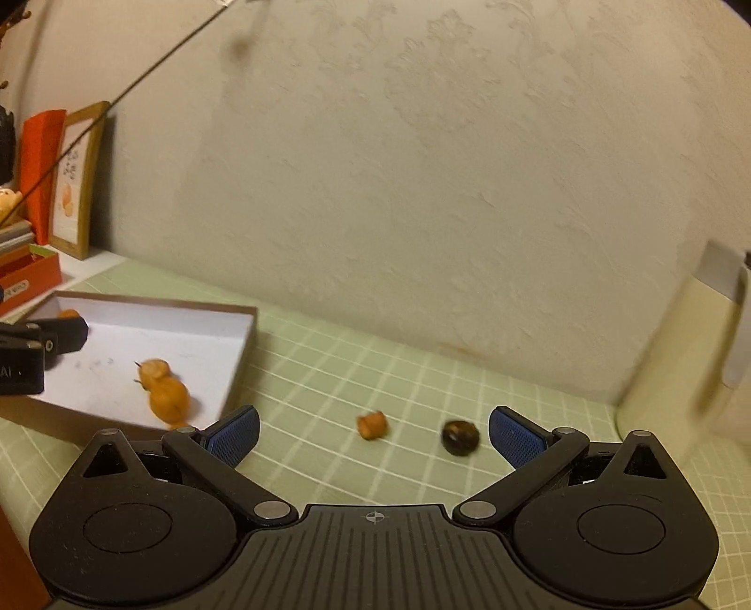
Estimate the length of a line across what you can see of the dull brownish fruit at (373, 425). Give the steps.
Actual size: about 2.7 cm
Edges: (357, 430), (387, 421)
Size in pixels = sqrt((387 - 357)^2 + (430 - 421)^2) = 31 px
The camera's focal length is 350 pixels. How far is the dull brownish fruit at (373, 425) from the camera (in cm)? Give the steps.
Distance from the camera = focal length * actual size / size in pixels = 350 * 2.7 / 31 = 30.5 cm
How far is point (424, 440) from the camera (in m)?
0.32
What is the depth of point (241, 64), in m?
0.40
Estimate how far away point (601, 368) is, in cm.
41.4
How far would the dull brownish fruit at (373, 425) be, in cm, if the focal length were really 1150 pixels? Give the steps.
Distance from the camera = focal length * actual size / size in pixels = 1150 * 2.7 / 31 = 100.2 cm
